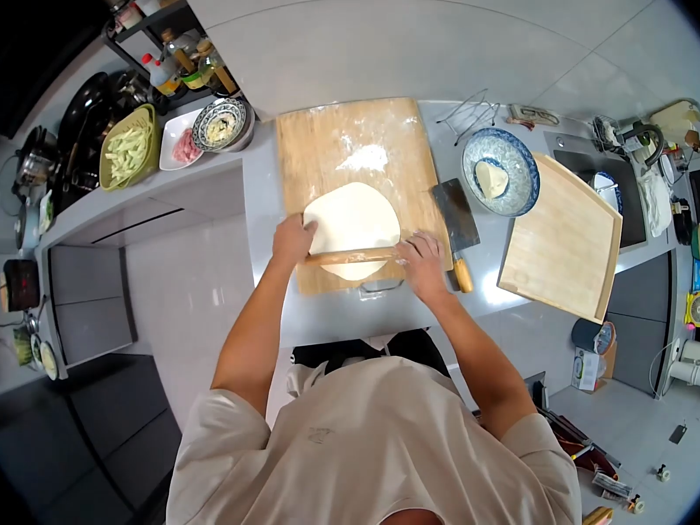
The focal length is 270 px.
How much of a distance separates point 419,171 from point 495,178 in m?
0.191

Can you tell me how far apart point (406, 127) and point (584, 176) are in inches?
32.27

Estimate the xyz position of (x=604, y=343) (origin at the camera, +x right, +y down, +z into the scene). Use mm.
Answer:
(1687, 537, 1110)

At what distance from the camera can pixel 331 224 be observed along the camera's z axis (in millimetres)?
593

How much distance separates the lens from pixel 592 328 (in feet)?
3.811

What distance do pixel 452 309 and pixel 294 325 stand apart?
357 mm

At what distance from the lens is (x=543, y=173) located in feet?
1.871

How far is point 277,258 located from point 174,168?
45.3cm

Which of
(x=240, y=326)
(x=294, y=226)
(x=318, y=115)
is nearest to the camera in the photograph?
(x=240, y=326)

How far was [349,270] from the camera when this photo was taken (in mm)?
586

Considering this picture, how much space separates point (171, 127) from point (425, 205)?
2.381 ft

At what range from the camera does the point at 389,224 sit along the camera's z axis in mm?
601

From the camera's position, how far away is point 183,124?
1.895 feet

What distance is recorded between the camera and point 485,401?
36.2 centimetres

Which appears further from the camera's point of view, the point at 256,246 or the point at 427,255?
the point at 256,246

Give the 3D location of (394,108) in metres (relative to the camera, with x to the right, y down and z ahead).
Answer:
(0.109, -0.388, 0.592)

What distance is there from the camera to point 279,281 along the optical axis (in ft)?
1.471

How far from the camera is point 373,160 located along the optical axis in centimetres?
59.4

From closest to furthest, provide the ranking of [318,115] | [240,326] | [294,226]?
1. [240,326]
2. [294,226]
3. [318,115]

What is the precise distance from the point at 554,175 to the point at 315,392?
79.3 centimetres

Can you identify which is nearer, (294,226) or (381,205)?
(294,226)

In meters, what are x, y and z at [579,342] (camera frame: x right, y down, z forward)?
(1.616, 0.568, 1.317)
